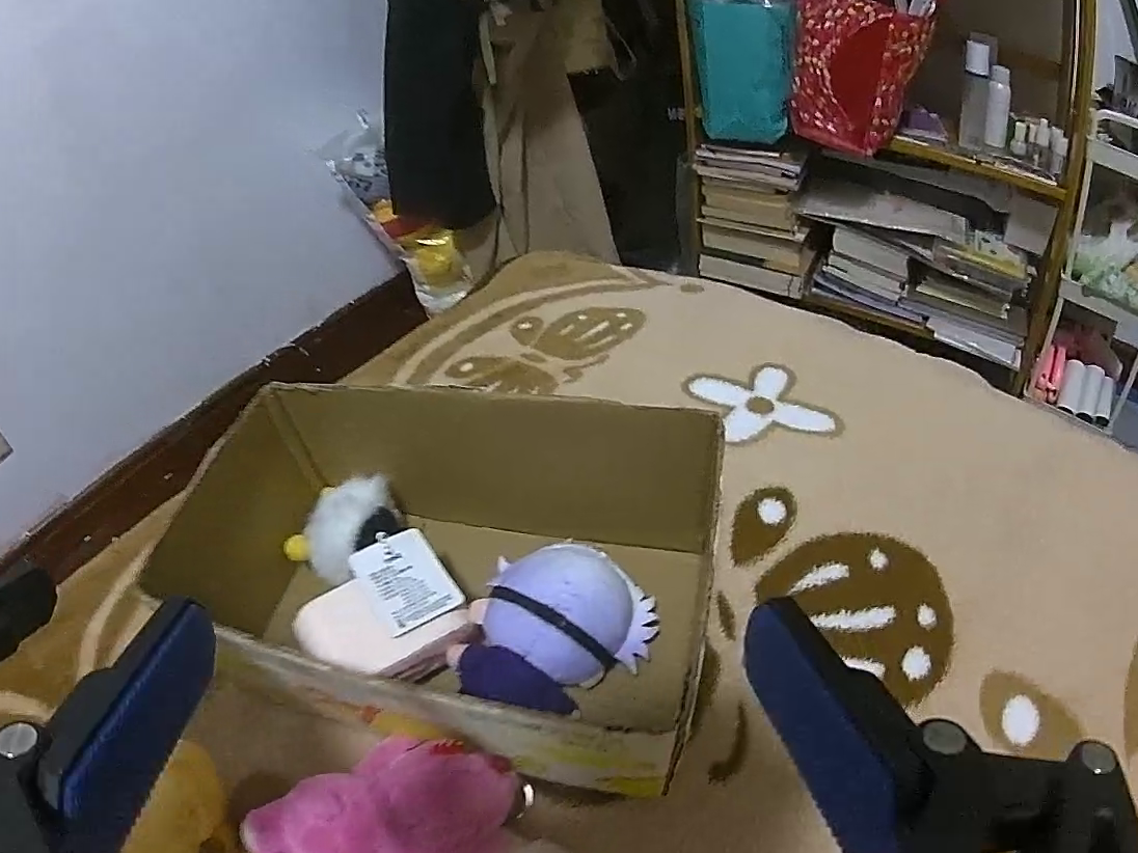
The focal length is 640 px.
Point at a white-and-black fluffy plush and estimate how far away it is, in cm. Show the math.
Pixel: (353, 525)
Endpoints: (308, 563), (389, 480)
Apparent span = √((389 - 308)² + (563 - 480)²) = 116 px
True span ≈ 6.7 cm
Depth = focal length · true span / apparent span = 640 · 6.7 / 116 = 37.0 cm
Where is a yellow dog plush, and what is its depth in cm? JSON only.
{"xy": [177, 842], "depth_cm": 21.5}
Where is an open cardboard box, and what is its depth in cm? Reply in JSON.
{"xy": [483, 447], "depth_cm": 32.3}
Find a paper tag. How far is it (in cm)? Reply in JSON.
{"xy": [409, 581], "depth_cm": 30.1}
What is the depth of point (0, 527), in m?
0.95
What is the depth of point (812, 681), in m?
0.08
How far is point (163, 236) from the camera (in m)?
1.02
